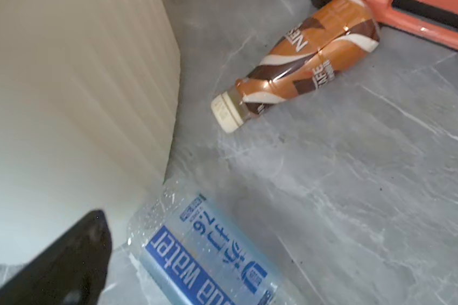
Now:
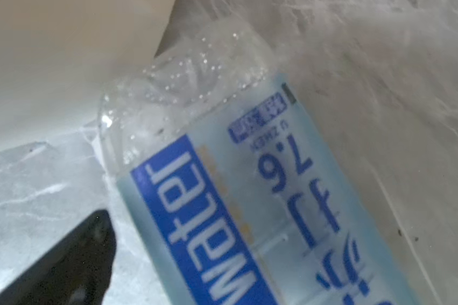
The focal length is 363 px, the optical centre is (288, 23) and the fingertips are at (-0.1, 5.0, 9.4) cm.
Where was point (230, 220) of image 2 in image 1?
[186, 251]
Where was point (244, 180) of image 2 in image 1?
[189, 234]
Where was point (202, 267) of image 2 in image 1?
[179, 273]
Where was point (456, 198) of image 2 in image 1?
[318, 235]
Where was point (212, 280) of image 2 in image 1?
[183, 277]
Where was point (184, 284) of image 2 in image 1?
[172, 281]
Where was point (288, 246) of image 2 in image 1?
[210, 252]
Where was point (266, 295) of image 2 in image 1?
[205, 275]
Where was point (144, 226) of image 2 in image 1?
[153, 264]
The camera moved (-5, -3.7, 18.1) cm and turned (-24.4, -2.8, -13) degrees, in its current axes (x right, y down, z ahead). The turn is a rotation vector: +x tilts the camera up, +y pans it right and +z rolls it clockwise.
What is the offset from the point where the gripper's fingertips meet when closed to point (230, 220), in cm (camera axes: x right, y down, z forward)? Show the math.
Match in image 1: (186, 251)
Lens distortion: small, but non-square pixels can throw off triangulation
Estimated depth ≈ 8.9 cm
Right of the camera ≈ -1.4 cm
Down from the camera ≈ 4.6 cm
From the fingertips = (right, down, depth) - fingertips = (-1.4, 4.6, 8.9) - (-0.1, 5.0, 9.4) = (-1.3, -0.4, -0.5) cm
If I closed now, would that point be between the fingertips? yes
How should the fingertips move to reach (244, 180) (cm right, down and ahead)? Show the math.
Match in image 1: (189, 234)
Lens distortion: small, but non-square pixels can throw off triangulation
Estimated depth ≈ 9.2 cm
Right of the camera ≈ -1.1 cm
Down from the camera ≈ 3.7 cm
From the fingertips = (right, down, depth) - fingertips = (-1.1, 3.7, 9.2) - (-0.1, 5.0, 9.4) = (-1.0, -1.3, -0.2) cm
If I closed now, would that point be between the fingertips? maybe
